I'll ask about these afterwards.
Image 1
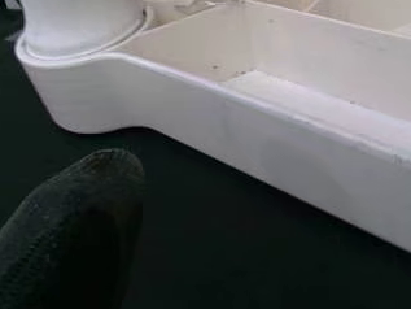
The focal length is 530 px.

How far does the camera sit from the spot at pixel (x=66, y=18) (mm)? about 220 mm
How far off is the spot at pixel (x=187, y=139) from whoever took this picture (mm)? about 211 mm
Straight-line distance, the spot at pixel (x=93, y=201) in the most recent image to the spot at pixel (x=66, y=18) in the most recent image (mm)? about 158 mm
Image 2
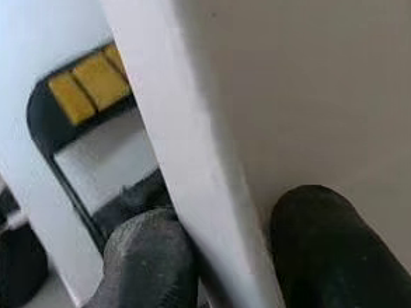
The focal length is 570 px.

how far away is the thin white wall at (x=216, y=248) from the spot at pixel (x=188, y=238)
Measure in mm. about 7 mm
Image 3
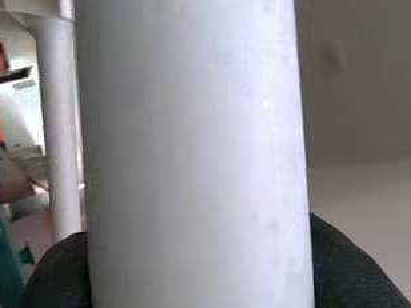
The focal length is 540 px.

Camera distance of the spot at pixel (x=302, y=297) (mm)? about 66 mm
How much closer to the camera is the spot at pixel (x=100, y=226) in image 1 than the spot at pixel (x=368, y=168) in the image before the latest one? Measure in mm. 41 mm
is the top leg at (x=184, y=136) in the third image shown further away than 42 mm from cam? yes
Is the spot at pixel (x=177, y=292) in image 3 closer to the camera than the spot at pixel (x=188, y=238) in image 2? yes
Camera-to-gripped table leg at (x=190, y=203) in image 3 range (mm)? about 62 mm
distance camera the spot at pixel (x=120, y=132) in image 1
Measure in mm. about 250 mm
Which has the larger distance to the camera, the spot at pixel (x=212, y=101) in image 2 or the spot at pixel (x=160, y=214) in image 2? the spot at pixel (x=160, y=214) in image 2
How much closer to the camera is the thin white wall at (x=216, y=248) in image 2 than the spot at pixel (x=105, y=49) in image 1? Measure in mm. 150 mm
